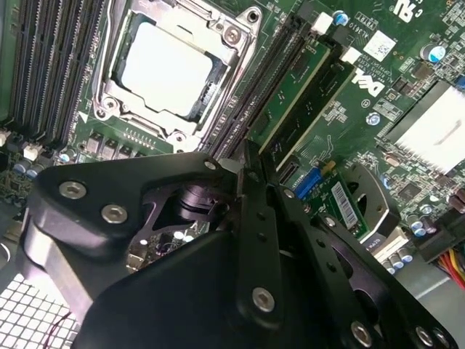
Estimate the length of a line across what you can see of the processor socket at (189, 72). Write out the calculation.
Real size ≈ 7.2 cm
Endpoints: (110, 51), (235, 84)
Size in pixels = √((235 − 110)² + (84 − 51)²) = 129 px
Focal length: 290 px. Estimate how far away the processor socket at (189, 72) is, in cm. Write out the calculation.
Distance = focal length × real size ÷ size in pixels = 290 × 7.2 ÷ 129 = 16.2 cm
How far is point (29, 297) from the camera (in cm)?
19.2
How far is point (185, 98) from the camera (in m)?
0.169
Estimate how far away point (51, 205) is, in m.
0.066
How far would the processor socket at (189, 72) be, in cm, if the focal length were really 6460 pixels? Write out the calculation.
Distance = focal length × real size ÷ size in pixels = 6460 × 7.2 ÷ 129 = 360.6 cm
